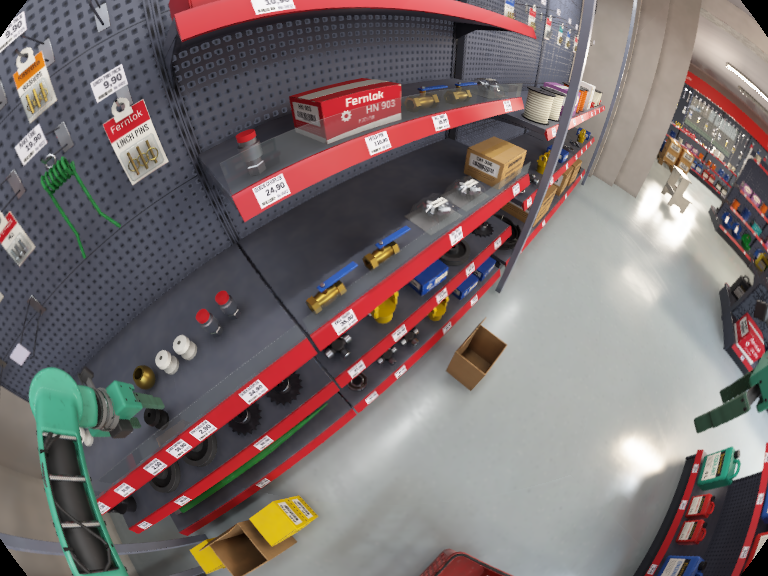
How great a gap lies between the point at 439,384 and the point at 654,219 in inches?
123.77

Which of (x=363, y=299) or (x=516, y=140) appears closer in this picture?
(x=363, y=299)

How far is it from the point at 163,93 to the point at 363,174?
662mm

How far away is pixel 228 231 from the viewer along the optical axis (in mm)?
659

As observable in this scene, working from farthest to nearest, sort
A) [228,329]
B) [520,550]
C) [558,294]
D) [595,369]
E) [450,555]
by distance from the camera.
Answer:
1. [558,294]
2. [595,369]
3. [520,550]
4. [450,555]
5. [228,329]

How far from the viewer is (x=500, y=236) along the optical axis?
42.23 inches

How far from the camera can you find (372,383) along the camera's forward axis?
0.994 m

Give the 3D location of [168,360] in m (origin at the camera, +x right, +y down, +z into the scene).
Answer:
(-0.451, 0.152, 0.441)

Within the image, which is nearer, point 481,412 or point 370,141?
point 370,141

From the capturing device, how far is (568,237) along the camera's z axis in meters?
1.727

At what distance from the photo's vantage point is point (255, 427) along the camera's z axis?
63.8 cm

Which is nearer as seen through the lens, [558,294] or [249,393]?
[249,393]

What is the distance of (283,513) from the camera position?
62.0 cm

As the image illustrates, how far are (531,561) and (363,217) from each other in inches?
58.62

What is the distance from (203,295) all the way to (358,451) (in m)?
0.838

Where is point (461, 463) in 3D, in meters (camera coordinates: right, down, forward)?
(0.316, 0.716, 0.940)

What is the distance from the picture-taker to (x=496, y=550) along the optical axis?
0.683 meters

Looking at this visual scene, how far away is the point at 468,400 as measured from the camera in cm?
110.5

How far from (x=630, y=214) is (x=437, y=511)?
10.087 feet

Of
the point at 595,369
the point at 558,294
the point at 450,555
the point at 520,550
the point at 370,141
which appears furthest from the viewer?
the point at 558,294

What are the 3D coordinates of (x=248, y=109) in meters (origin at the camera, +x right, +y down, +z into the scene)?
(-0.317, -0.417, 0.497)

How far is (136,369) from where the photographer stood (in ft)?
1.365

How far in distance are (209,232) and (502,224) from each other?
1108 mm
